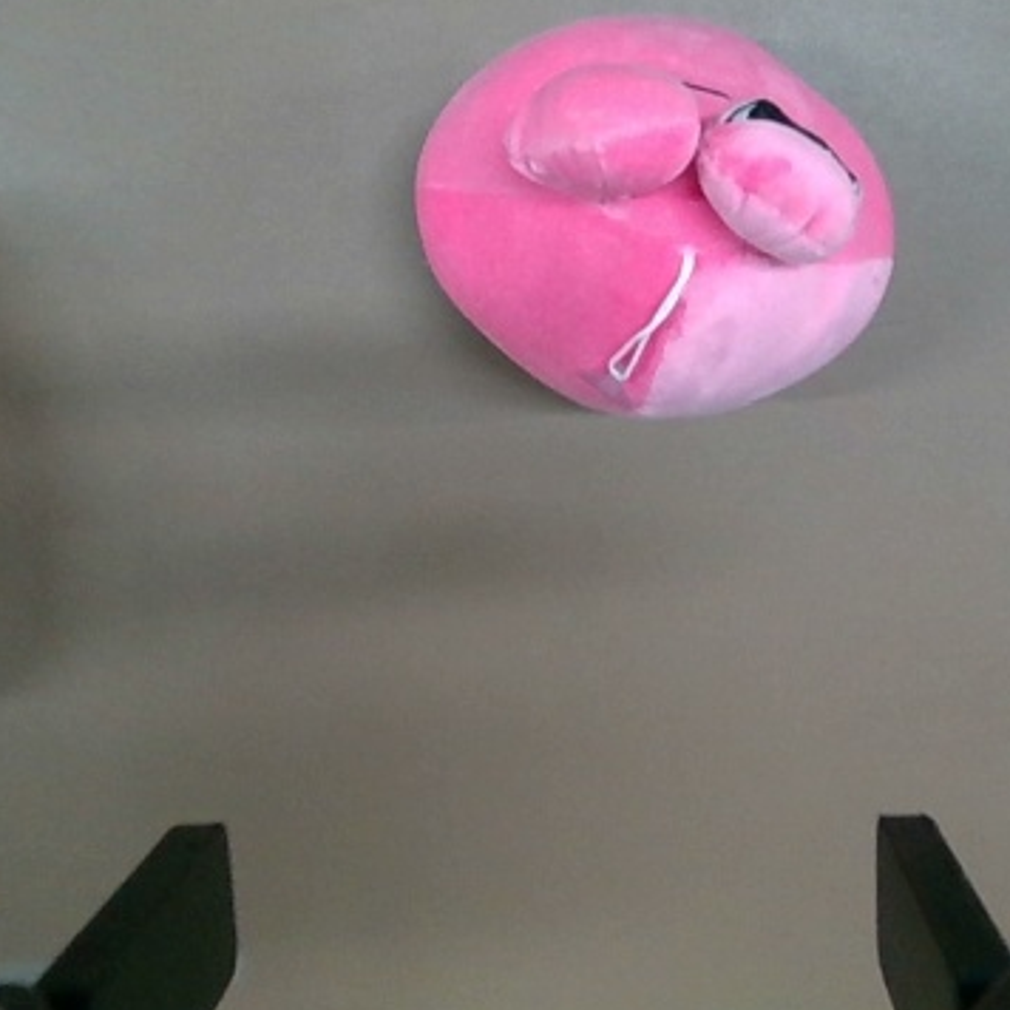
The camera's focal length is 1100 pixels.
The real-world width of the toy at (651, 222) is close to 16.4 cm.
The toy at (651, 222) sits 35.3 cm from the camera.
